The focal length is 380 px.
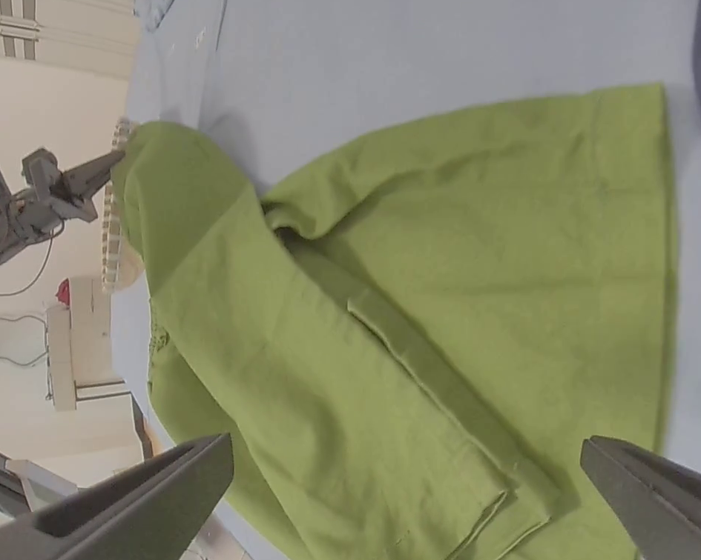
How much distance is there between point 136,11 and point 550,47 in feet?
4.18

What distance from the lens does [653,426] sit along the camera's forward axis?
93mm

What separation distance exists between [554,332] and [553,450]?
44 mm

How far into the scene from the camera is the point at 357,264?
0.20 meters

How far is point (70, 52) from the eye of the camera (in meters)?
1.63

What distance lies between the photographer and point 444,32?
6.19 inches

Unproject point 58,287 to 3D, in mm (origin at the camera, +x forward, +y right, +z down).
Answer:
(2680, -2303, 85)

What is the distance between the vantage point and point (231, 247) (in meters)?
0.25

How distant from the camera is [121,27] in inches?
59.27

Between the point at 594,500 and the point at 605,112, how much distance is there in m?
0.13

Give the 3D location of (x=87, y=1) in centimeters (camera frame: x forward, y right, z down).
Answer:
(127.1, -119.0, -117.5)

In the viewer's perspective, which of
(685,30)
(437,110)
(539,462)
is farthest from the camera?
(437,110)

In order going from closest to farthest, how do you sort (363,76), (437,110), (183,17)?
(437,110)
(363,76)
(183,17)

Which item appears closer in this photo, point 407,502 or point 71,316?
point 407,502

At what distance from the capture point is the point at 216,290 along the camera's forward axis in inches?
9.83

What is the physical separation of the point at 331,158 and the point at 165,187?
176 millimetres

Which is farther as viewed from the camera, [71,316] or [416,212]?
[71,316]

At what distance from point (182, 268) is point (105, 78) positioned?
8.188 ft

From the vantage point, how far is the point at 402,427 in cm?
16.7

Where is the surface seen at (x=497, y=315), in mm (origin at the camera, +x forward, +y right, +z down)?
(137, 55, 14)

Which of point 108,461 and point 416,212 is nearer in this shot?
point 416,212

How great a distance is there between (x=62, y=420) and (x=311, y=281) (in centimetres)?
362.4

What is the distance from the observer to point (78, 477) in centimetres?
271.9
